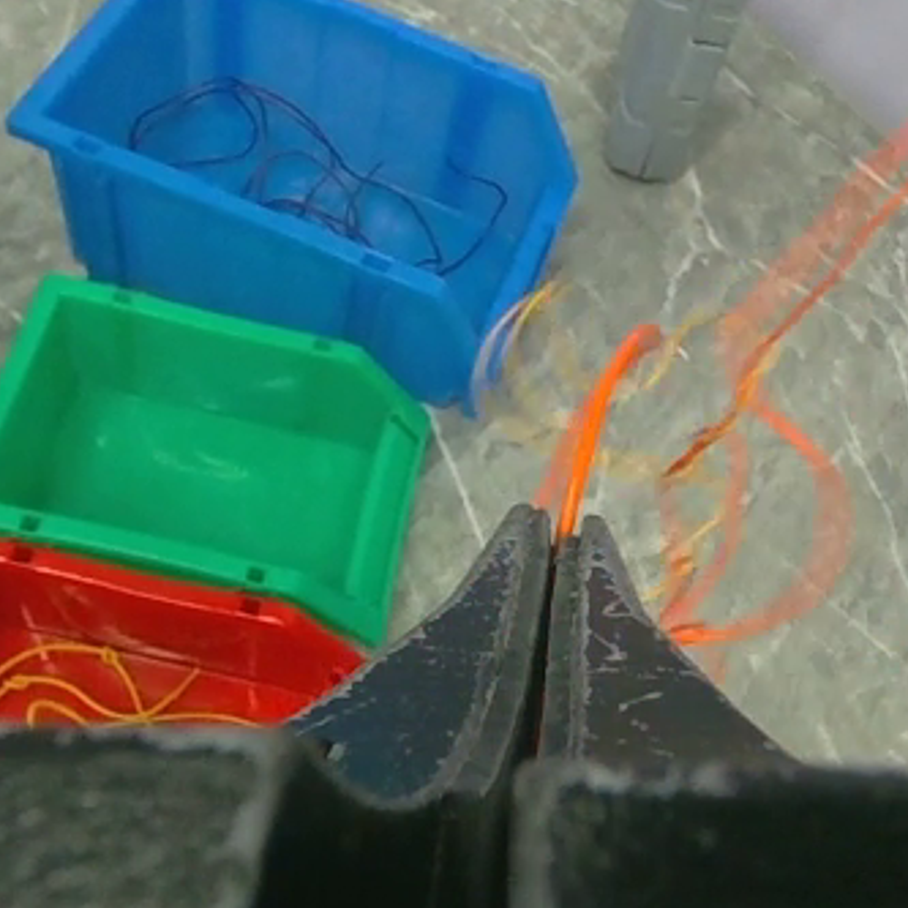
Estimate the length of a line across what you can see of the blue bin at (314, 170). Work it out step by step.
True span ≈ 24.8 cm
Edge pixels: (50, 66), (541, 271)
Apparent span = sqrt((541 - 50)^2 + (271 - 66)^2) = 532 px
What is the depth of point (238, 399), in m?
0.570
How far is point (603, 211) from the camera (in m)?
0.723
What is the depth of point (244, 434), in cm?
58.3
